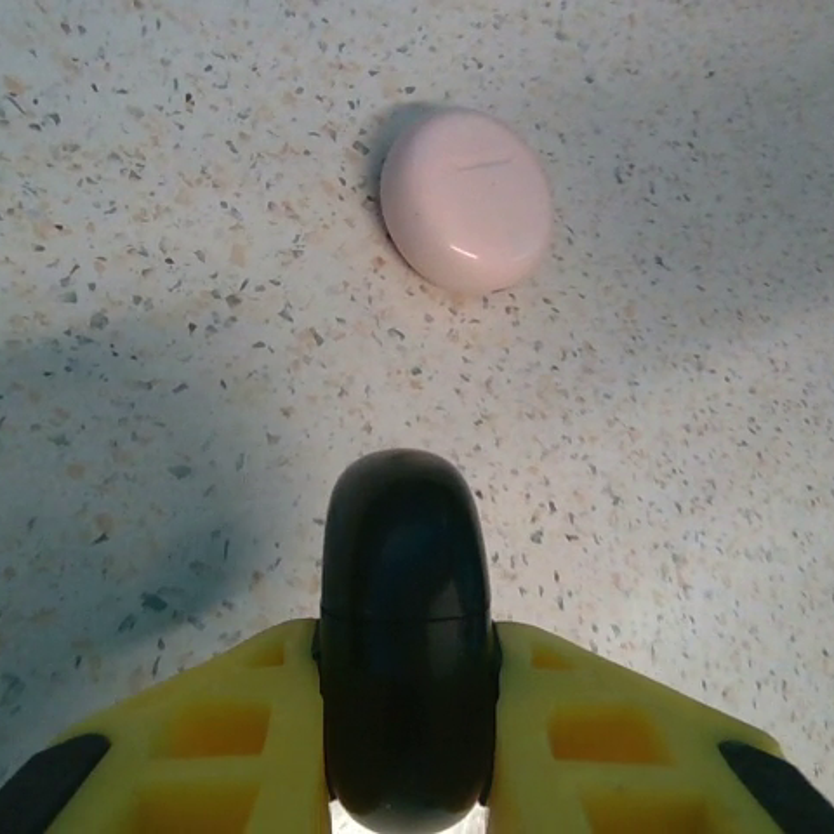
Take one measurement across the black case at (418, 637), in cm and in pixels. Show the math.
Real span ≈ 2.1 cm
Endpoints: (315, 637), (496, 637)
Span in the image = 496 - 315 = 181 px
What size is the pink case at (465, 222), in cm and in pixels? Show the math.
Real span ≈ 4.7 cm
Endpoints: (465, 110), (465, 292)
Span in the image = 292 - 110 = 182 px
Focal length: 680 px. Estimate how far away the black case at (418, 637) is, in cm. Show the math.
Depth = focal length × real span / span in the image = 680 × 2.1 / 181 = 7.9 cm
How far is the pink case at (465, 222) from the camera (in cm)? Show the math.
Depth = focal length × real span / span in the image = 680 × 4.7 / 182 = 17.6 cm
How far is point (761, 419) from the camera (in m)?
0.237
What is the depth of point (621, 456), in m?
0.201
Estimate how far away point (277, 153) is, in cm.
16.7
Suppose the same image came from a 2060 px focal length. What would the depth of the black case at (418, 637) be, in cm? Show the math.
Depth = focal length × real span / span in the image = 2060 × 2.1 / 181 = 23.9 cm
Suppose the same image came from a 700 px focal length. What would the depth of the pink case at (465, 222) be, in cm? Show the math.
Depth = focal length × real span / span in the image = 700 × 4.7 / 182 = 18.1 cm
